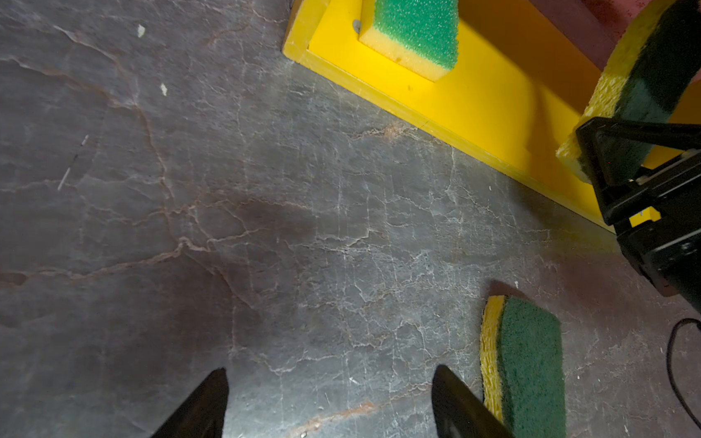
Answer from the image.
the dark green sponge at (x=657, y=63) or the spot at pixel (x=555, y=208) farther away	the spot at pixel (x=555, y=208)
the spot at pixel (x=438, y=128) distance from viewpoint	22 cm
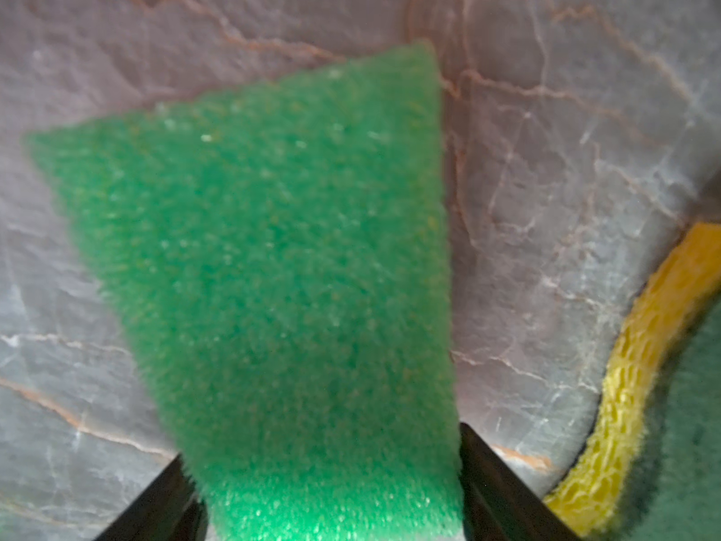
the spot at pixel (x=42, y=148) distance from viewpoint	6 cm
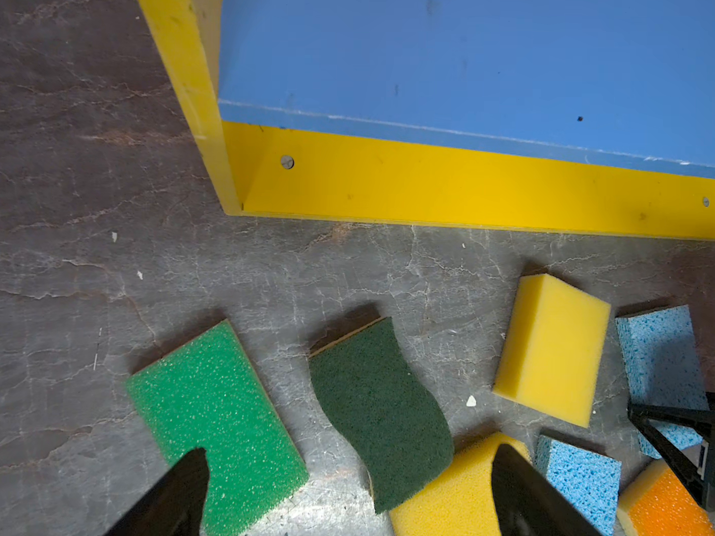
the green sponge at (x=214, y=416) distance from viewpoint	21 cm
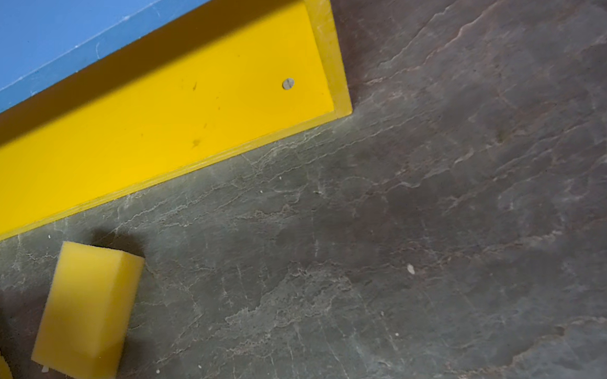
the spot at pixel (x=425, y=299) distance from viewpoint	23 cm
